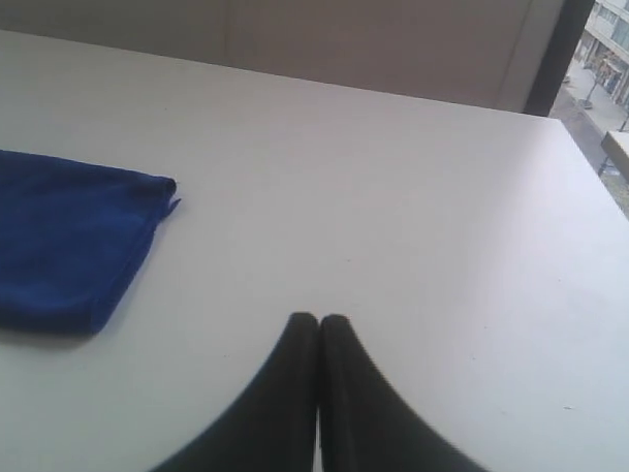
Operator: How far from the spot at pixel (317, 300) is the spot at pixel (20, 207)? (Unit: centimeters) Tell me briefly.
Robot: Best guess: 23.0 centimeters.
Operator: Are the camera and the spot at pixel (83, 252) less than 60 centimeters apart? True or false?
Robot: True
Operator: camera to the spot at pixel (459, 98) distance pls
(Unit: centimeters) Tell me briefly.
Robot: Estimated at 82.7 centimeters.
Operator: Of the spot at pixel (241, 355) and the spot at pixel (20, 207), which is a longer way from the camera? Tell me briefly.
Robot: Farther: the spot at pixel (20, 207)
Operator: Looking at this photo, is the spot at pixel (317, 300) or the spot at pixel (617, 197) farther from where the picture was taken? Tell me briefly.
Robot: The spot at pixel (617, 197), I'd say.
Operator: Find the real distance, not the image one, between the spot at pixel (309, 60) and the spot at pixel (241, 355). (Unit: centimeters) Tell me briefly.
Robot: Somewhere around 59.3 centimeters.
